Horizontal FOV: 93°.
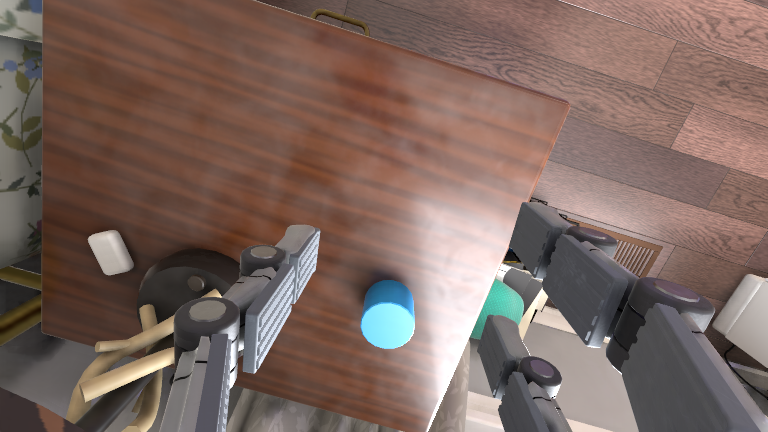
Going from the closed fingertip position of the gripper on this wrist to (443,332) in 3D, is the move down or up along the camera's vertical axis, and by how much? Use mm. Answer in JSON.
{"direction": "down", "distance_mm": 97}

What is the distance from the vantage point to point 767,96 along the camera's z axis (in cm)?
95.9

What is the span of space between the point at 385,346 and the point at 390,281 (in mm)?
62

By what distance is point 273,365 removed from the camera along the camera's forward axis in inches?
16.20

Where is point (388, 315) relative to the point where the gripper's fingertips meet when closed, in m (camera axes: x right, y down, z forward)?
(-0.006, 0.065, 0.191)

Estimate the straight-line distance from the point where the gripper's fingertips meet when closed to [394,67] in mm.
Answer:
227

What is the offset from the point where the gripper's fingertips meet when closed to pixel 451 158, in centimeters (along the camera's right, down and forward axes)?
(5.2, -7.9, 18.8)

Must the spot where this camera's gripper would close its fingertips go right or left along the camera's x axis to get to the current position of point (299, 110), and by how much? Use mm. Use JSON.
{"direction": "left", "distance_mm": 85}

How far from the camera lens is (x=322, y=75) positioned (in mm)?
316

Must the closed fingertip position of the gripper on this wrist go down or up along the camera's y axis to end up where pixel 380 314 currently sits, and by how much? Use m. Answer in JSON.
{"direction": "down", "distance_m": 0.064}

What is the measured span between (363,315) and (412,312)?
4.6 cm

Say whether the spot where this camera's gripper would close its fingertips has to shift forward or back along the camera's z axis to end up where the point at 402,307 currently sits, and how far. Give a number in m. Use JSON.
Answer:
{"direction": "forward", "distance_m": 0.188}

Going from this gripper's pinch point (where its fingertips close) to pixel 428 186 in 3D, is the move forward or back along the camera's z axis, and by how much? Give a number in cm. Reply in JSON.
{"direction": "forward", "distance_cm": 19.7}

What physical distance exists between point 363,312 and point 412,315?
0.046 m

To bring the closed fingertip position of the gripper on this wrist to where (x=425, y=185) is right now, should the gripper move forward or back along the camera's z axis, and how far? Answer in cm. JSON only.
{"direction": "forward", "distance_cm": 19.7}

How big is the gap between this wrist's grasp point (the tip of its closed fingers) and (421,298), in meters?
0.242

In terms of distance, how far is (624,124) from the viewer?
99.7 centimetres

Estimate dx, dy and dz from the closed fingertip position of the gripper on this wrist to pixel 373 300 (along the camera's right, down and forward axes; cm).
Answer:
(-2.0, 5.2, 19.7)

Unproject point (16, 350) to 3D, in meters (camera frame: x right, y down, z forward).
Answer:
(-0.539, 0.197, 0.535)

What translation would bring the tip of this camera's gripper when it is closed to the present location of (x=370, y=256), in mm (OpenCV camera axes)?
(-23, 14, 221)
